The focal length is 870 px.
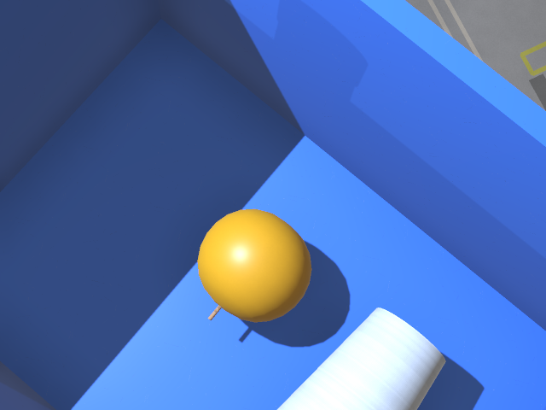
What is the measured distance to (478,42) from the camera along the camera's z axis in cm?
60.1

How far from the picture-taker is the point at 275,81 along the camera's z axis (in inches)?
20.84

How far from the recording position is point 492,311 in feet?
1.846

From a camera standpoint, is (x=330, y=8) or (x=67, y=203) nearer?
(x=330, y=8)

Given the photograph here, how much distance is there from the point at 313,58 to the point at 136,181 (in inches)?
6.58

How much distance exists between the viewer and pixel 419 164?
475 mm

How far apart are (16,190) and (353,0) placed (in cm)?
28.6

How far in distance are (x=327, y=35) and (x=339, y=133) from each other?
11.5 cm

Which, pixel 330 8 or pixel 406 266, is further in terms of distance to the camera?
pixel 406 266

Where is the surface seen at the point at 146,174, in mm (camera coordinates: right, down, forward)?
(-83, -20, 566)

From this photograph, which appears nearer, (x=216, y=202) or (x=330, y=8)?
(x=330, y=8)

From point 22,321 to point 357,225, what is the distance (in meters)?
0.222

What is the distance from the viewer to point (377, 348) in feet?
1.617

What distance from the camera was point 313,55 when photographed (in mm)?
451

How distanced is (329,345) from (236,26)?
0.680 ft

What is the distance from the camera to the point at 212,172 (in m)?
0.569

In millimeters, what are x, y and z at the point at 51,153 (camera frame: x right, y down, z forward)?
(-144, -34, 565)

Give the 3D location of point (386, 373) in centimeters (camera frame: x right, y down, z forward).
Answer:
(6.4, 9.4, 48.6)

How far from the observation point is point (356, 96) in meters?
0.458

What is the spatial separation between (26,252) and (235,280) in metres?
0.149

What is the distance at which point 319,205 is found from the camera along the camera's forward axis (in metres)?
0.569
